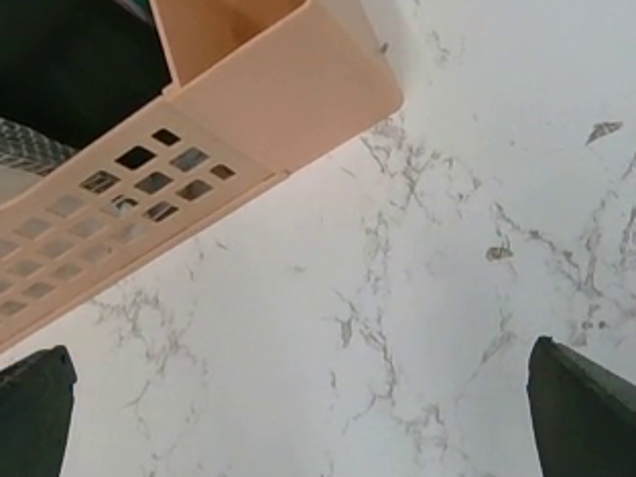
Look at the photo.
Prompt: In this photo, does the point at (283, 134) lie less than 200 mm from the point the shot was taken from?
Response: Nope.

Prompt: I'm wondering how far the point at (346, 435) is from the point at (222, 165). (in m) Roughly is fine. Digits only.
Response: 0.13

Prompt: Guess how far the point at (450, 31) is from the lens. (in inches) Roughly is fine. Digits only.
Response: 14

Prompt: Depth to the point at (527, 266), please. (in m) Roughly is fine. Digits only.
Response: 0.31

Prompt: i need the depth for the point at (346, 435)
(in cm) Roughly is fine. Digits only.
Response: 33

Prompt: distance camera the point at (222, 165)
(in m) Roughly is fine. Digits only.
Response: 0.37

